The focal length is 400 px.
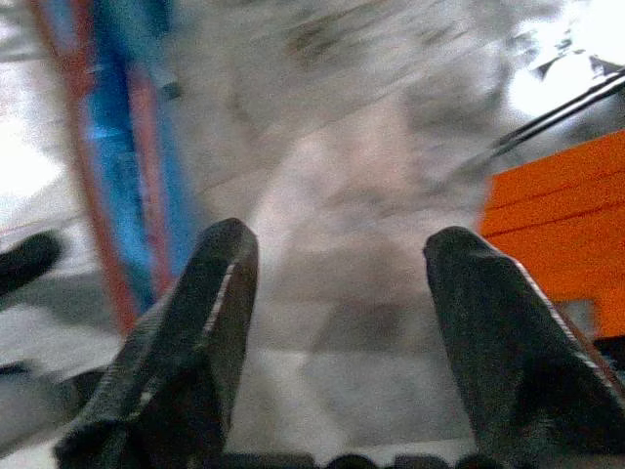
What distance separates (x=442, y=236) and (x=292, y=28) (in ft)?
3.575

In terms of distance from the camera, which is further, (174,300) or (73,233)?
(73,233)

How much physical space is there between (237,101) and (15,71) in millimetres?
451

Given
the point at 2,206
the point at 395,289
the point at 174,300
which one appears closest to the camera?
the point at 174,300

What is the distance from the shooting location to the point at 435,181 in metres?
1.056

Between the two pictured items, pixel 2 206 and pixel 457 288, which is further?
pixel 2 206

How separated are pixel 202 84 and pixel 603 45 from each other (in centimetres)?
124.2

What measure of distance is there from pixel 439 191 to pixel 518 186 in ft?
0.712

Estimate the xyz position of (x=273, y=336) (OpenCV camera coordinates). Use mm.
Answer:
(-82, 220, 825)

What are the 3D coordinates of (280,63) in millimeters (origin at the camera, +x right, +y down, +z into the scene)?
(-82, -424, 1001)

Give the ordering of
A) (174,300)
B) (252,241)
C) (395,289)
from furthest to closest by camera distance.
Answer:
1. (395,289)
2. (252,241)
3. (174,300)

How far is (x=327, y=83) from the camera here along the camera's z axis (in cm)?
103.6

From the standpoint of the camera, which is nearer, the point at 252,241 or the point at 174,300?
the point at 174,300

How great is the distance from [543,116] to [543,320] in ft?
3.921

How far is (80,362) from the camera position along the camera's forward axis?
690 mm

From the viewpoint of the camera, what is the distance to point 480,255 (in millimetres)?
79

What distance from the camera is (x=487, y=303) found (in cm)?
7.0

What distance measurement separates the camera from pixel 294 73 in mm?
1008

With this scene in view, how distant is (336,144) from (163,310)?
3.122 feet

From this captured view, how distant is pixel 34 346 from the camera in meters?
0.677

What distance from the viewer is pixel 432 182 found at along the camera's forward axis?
105.1 cm

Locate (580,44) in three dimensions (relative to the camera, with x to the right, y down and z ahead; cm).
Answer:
(83.7, -58.5, 123.9)

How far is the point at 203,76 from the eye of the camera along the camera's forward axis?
0.922 m
